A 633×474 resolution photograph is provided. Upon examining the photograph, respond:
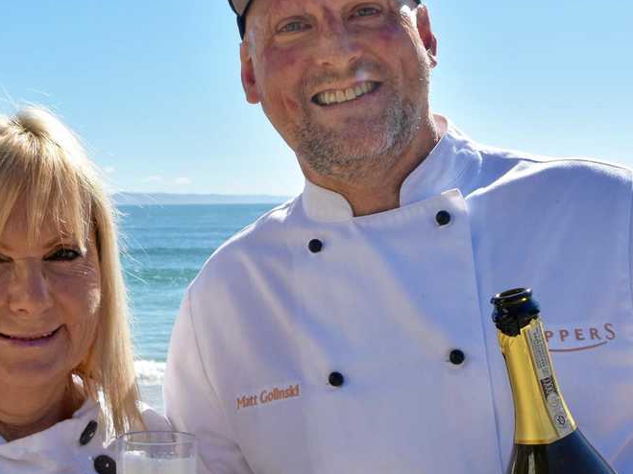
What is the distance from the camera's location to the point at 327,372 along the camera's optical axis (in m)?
2.45

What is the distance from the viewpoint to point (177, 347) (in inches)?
110

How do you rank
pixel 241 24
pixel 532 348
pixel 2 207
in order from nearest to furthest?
1. pixel 532 348
2. pixel 2 207
3. pixel 241 24

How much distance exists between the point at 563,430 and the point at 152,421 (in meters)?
1.32

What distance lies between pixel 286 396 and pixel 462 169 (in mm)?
760

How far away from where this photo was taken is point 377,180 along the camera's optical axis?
259 cm

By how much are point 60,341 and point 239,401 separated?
51cm

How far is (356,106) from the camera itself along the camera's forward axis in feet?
8.08

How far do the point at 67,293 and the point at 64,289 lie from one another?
12 millimetres

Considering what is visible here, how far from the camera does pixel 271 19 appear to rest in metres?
2.55

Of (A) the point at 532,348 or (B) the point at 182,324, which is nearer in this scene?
(A) the point at 532,348

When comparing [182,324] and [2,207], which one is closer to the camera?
[2,207]

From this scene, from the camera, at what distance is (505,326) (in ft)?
5.31

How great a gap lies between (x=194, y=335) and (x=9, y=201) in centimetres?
69

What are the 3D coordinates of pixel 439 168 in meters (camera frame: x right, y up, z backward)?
(0.32, 0.18, -2.58)

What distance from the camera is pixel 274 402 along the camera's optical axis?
8.30 feet

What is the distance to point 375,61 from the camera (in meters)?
2.49

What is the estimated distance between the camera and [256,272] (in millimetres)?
2686

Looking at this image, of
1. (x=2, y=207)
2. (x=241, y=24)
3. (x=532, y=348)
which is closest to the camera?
(x=532, y=348)

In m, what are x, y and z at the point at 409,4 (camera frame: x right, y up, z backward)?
(0.25, 0.62, -2.61)

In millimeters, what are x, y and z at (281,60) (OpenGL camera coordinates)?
(-90, 454, -2518)

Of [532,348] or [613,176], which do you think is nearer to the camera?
[532,348]

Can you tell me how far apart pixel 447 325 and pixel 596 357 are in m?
0.35
